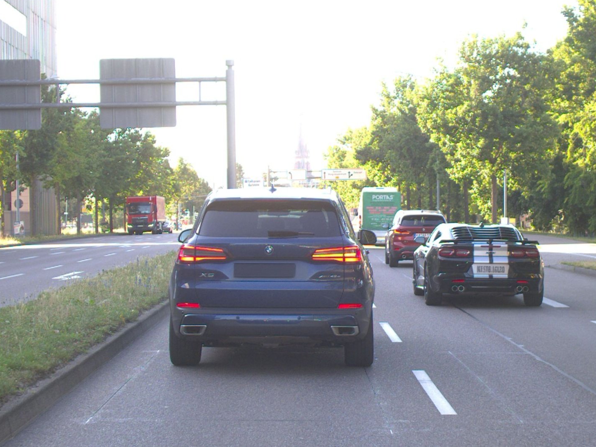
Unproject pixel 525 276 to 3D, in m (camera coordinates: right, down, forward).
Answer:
(3.46, 0.79, 21.88)

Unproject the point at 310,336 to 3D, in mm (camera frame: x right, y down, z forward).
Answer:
(111, 984, 12612)

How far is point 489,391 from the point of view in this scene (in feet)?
40.7

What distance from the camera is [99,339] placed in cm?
1479

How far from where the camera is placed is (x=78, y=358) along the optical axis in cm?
1265

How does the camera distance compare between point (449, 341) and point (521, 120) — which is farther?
point (521, 120)

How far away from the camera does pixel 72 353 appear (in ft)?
42.4

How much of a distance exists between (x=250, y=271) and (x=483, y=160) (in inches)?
2124

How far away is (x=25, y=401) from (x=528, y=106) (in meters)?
53.6

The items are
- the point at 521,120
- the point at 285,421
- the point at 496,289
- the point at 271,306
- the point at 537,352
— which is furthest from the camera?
the point at 521,120

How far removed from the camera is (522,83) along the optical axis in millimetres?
63064

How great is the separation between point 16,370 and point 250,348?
2420 mm

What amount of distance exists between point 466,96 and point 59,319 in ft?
162

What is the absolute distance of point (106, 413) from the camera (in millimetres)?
10804

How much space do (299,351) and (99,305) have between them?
22.1 ft

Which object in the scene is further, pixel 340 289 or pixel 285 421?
pixel 340 289

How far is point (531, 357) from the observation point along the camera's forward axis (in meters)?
15.3

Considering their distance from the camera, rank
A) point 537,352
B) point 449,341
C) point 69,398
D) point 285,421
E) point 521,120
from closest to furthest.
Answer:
point 285,421 → point 69,398 → point 537,352 → point 449,341 → point 521,120

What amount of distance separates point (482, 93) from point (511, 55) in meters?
2.15

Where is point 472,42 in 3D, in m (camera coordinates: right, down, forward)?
(7.76, -8.01, 64.13)

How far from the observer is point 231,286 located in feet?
41.7

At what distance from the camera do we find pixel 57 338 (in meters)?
14.2

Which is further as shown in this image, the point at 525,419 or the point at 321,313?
the point at 321,313
